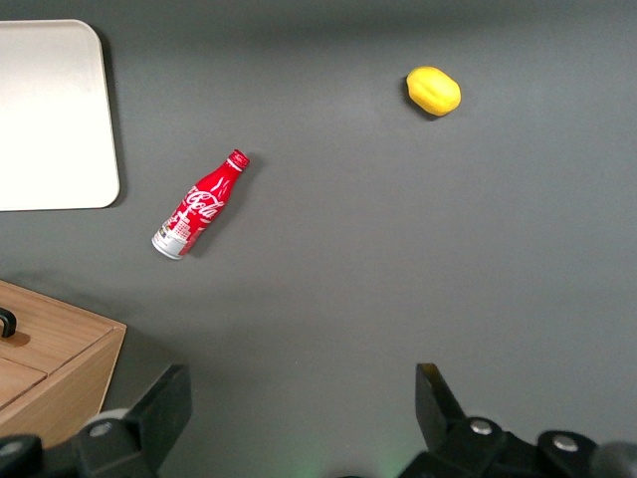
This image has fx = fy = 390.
Longest side of the bottle at (206,198) — how long, in metres?
Answer:
About 0.188 m
How wide do my fingers need to spread to hold the bottle at (206,198), in metres?
Answer:
About 0.052 m
What's the biggest dimension of the yellow lemon at (434,92), in metres?
Answer:
About 0.079 m
what's the real distance the yellow lemon at (434,92) to the bottle at (206,198)
[metres]
Answer:
About 0.350 m
